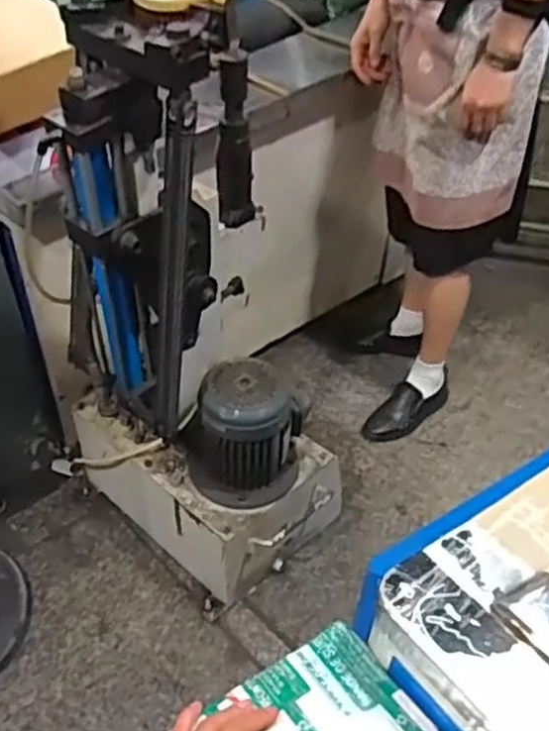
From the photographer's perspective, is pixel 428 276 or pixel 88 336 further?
pixel 428 276

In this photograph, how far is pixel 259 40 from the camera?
1735 millimetres

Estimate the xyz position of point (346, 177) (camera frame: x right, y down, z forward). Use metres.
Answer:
(0.153, -0.409, 1.804)

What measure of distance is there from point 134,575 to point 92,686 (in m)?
0.270

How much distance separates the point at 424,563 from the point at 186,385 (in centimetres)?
75.3

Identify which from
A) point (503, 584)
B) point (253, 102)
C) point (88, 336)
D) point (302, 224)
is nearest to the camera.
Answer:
point (503, 584)

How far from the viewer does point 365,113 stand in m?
1.701

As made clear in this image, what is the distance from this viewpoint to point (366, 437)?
1814 millimetres

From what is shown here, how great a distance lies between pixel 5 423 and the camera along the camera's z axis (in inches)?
62.05

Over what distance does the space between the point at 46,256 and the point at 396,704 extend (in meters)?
1.024

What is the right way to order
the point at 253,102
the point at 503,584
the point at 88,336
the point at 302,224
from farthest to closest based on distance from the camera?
the point at 302,224 → the point at 253,102 → the point at 88,336 → the point at 503,584

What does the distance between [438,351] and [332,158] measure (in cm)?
50.3

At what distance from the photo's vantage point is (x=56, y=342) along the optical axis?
4.969 feet

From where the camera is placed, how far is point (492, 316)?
2.162 meters

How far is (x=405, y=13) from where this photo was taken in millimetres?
1533

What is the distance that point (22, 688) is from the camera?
1283 mm

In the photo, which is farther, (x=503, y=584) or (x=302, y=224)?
(x=302, y=224)

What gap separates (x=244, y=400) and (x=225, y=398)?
0.108 ft

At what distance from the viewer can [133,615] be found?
4.648ft

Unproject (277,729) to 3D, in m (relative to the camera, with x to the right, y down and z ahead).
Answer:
(0.005, 0.330, 0.595)

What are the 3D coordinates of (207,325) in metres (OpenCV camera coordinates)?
(-0.125, -0.061, 1.311)

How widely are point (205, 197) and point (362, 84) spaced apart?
0.630 metres
